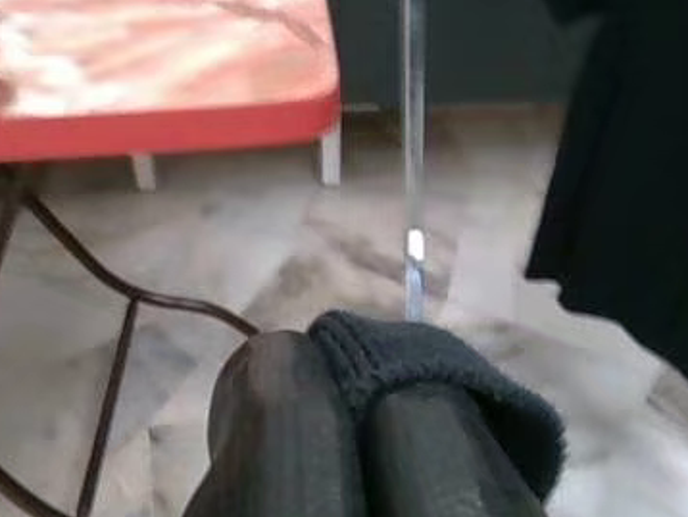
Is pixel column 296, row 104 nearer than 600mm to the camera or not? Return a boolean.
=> True
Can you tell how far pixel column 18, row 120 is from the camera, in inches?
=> 11.1in
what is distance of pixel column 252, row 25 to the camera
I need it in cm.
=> 32.6cm
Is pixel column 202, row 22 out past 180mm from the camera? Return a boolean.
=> True
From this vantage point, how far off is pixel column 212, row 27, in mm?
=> 326mm
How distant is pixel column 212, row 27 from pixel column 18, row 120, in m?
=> 0.090m
